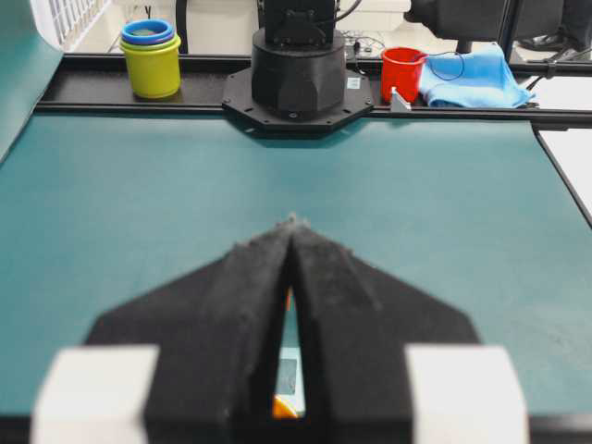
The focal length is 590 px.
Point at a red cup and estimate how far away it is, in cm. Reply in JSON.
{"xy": [402, 73], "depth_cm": 84.6}
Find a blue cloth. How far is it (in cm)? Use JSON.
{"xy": [467, 78], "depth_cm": 91.7}
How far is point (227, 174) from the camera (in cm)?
71.1
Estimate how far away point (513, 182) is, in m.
0.703
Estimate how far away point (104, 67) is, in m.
0.978
